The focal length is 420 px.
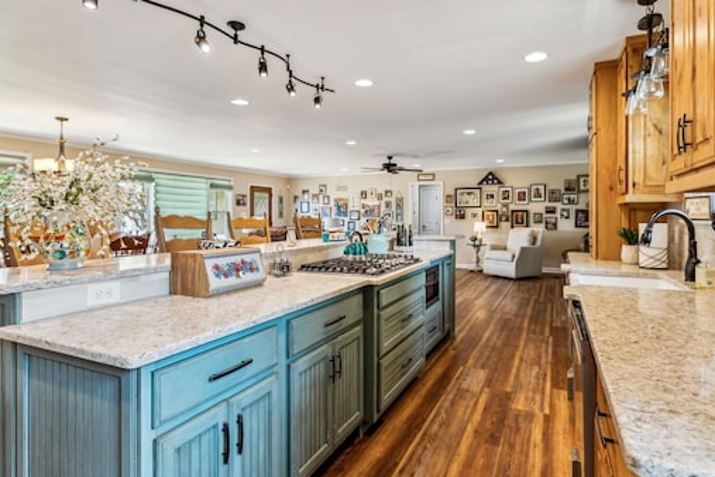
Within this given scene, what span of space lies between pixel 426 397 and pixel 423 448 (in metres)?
0.64

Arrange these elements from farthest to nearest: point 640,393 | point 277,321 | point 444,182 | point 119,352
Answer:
point 444,182
point 277,321
point 119,352
point 640,393

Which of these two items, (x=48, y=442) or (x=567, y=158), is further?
(x=567, y=158)

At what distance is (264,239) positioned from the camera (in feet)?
11.9

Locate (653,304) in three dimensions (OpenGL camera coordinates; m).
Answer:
(1.16, -0.25, -1.63)

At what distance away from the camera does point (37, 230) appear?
1.83 m

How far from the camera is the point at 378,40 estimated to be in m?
2.67

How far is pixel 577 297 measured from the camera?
5.98 feet

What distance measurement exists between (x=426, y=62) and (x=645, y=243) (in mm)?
1894

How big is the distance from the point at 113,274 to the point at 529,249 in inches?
291

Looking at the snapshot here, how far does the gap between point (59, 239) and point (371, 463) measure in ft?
5.83

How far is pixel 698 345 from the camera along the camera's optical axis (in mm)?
1124

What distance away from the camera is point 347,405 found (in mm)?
2253

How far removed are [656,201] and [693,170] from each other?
1463 mm

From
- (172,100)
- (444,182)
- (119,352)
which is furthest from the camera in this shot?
(444,182)

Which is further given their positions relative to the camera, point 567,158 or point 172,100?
point 567,158

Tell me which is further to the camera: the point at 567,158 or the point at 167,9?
the point at 567,158

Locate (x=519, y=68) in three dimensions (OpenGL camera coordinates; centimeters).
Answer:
(126, 132, -316)

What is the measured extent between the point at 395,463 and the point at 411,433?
1.03 ft

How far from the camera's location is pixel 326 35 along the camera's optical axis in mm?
2620

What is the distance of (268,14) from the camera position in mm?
2348

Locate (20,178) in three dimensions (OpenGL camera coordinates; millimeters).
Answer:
(-1310, 236, -1659)

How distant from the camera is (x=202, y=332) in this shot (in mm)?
1367
